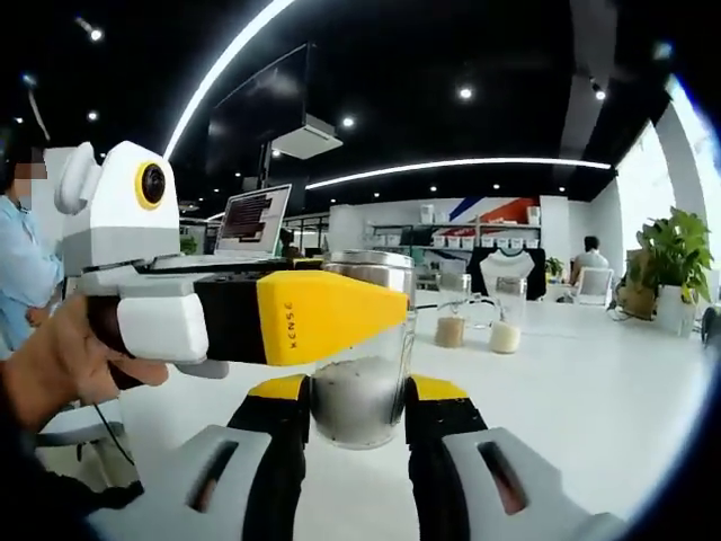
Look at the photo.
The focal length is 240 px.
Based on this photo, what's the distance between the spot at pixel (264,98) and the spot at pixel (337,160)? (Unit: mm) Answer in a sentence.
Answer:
The vector from the spot at pixel (264,98) to the spot at pixel (337,160) has a length of 4194 mm.
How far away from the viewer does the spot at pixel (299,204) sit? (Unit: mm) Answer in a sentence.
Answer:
The spot at pixel (299,204) has a depth from the camera of 1889 mm.
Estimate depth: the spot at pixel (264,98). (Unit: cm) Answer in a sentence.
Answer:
The z-distance from the camera to the spot at pixel (264,98) is 59.2 cm.
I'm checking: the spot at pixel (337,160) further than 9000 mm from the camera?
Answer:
no
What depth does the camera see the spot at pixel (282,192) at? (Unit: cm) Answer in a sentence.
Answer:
Measured from the camera, the spot at pixel (282,192) is 70.0 cm away.
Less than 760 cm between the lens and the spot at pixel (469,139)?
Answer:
yes
